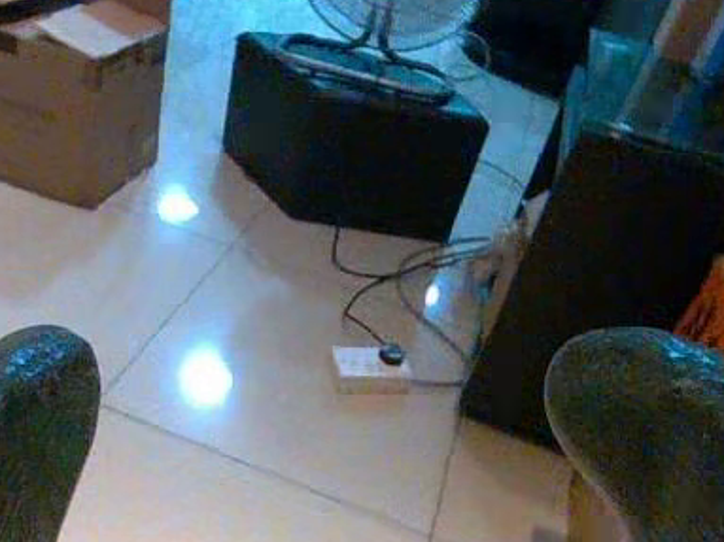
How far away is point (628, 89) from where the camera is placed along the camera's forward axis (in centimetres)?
105.0

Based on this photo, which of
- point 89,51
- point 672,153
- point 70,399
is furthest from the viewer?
point 89,51

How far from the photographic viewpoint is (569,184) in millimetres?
963

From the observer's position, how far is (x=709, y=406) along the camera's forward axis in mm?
80

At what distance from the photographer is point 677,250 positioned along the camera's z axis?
3.186 ft

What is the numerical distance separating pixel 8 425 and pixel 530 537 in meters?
1.098

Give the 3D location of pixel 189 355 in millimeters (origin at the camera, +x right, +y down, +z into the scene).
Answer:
(-272, 136, 1183)

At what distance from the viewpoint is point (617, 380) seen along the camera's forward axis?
0.305ft

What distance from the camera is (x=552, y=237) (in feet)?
3.294

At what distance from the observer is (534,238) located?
101.2cm

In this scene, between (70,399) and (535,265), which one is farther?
(535,265)

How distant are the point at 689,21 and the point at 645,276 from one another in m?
0.435

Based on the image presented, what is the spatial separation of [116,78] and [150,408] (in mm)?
622

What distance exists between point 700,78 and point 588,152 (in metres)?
0.331

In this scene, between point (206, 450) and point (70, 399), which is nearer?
point (70, 399)

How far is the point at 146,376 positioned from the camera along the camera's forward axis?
3.684ft

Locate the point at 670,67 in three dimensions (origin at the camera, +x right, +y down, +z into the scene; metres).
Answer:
(0.442, -0.293, 1.164)
